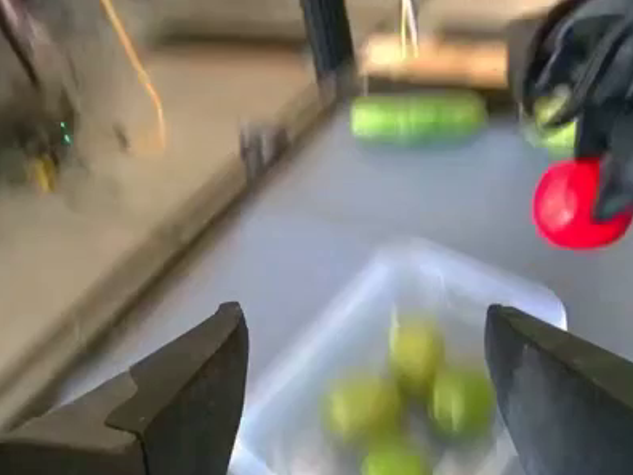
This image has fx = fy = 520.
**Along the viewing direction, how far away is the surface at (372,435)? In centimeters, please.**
That's 35.0 cm.

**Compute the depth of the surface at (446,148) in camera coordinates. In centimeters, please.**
About 62.9 cm.

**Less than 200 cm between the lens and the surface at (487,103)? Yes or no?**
yes

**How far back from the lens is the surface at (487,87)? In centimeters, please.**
The camera is 69.6 cm from the surface at (487,87).

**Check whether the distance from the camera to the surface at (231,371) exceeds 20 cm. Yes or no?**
no

